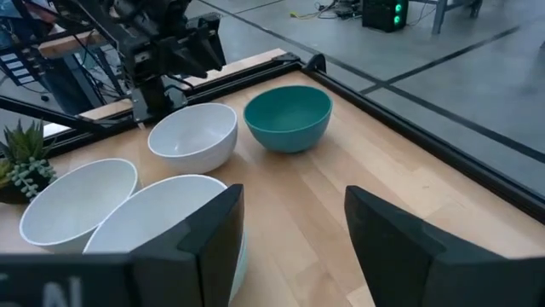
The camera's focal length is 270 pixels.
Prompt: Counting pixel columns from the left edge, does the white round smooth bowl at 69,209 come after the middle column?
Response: no

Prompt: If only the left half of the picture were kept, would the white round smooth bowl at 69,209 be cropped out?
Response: no

